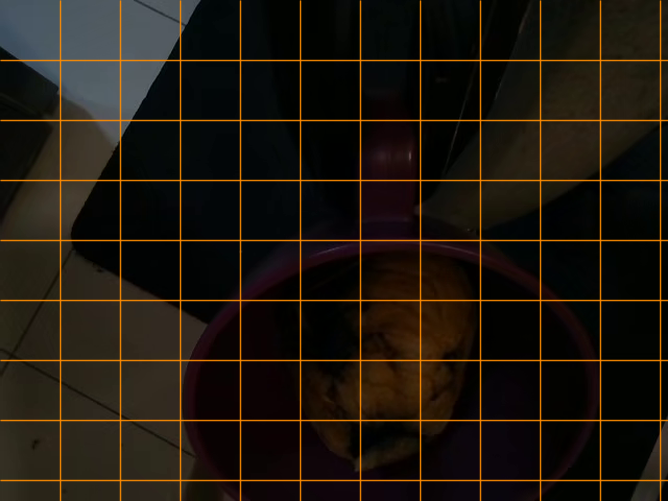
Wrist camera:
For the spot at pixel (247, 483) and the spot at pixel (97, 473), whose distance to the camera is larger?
the spot at pixel (97, 473)
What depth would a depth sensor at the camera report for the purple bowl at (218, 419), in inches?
roughly 4.6 inches
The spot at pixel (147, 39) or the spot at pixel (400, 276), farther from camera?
the spot at pixel (147, 39)
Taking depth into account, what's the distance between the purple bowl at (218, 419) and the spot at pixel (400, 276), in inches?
roughly 2.6 inches
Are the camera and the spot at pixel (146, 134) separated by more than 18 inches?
yes
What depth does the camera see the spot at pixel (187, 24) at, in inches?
roughly 22.7 inches
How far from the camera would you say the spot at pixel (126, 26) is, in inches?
roughly 22.5 inches
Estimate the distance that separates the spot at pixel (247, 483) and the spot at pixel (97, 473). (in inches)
roughly 22.0 inches
